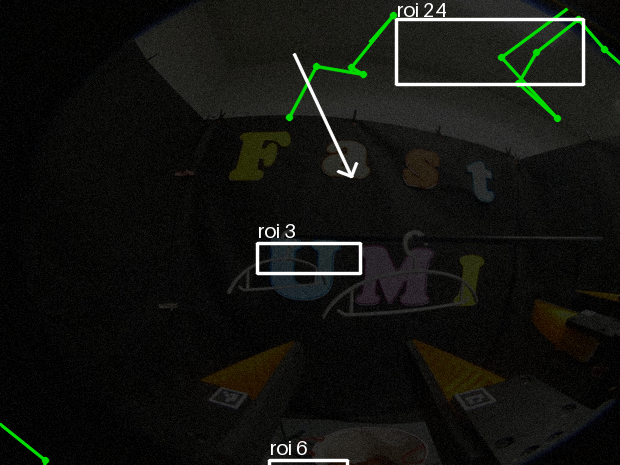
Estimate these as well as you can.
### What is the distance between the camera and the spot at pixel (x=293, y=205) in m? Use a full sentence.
The spot at pixel (x=293, y=205) has a depth from the camera of 1.050m.

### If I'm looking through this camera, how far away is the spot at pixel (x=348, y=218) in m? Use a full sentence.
The camera sees the spot at pixel (x=348, y=218) at a depth of 1.027m.

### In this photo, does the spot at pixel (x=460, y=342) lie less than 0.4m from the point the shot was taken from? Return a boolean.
False

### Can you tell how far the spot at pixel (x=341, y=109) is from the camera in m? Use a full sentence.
The spot at pixel (x=341, y=109) appears at a camera distance of 1.126m.

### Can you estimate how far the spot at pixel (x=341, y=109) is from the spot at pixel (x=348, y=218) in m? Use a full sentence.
The distance from the spot at pixel (x=348, y=218) to the spot at pixel (x=341, y=109) is 0.752m.

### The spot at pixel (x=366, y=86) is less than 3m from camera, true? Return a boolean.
True

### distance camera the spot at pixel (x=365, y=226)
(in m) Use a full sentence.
The estimated depth of the spot at pixel (x=365, y=226) from the camera is 1.015m.

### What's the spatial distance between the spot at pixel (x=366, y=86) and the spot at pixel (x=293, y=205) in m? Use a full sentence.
Between the spot at pixel (x=366, y=86) and the spot at pixel (x=293, y=205), the distance is 1.030m.

